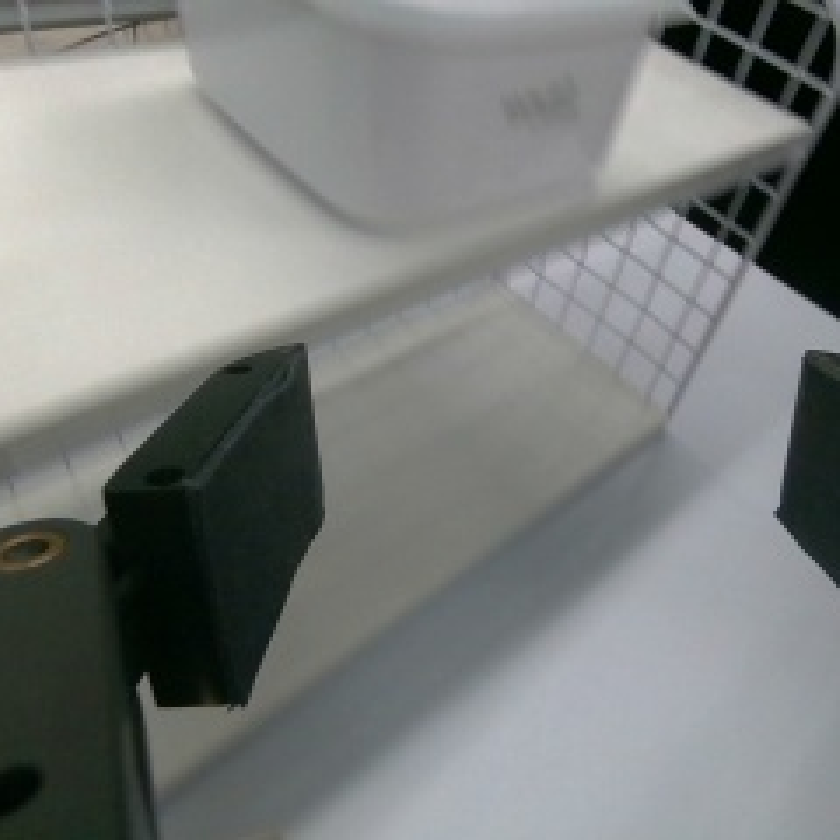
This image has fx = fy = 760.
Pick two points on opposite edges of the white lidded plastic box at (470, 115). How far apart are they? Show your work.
Real span ≈ 13.4 cm
Edge pixels: (225, 115), (621, 115)
Span in pixels = 621 - 225 = 396 px
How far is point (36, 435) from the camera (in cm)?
15.6
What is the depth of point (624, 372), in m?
0.503
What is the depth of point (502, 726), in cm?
32.6
